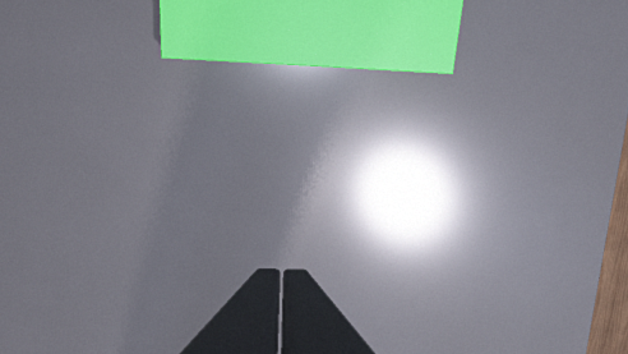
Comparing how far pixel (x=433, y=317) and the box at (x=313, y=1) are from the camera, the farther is pixel (x=433, y=317).
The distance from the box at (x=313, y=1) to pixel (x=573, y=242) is 30 cm.
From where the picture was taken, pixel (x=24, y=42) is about 36 cm away.
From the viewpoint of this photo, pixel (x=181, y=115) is 38 cm away.
